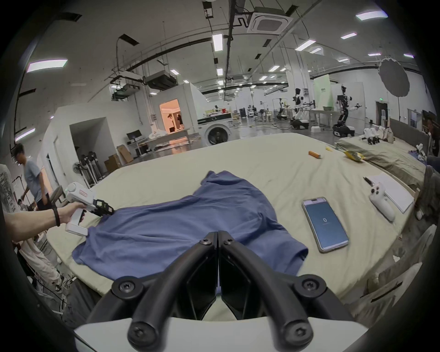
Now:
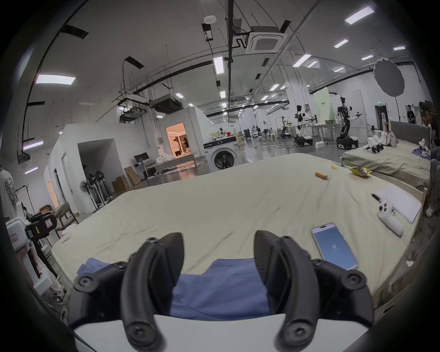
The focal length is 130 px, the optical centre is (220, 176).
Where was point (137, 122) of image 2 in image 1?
[130, 100]
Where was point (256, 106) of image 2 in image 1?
[253, 86]
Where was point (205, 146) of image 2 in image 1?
[199, 121]
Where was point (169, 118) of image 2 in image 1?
[163, 95]
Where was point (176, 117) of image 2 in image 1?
[170, 94]
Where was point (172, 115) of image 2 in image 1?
[166, 92]
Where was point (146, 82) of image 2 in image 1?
[140, 59]
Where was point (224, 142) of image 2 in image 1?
[219, 119]
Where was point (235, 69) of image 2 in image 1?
[234, 47]
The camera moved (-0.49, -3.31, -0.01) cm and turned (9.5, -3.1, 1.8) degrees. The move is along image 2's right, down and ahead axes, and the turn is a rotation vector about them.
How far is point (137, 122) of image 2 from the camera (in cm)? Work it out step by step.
Match in image 1: (130, 100)
Lens distortion: too large to triangulate
Depth by eye ≈ 601.1 cm
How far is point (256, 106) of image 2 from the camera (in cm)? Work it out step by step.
Match in image 1: (253, 86)
Lens distortion: too large to triangulate
Depth by eye ≈ 750.2 cm
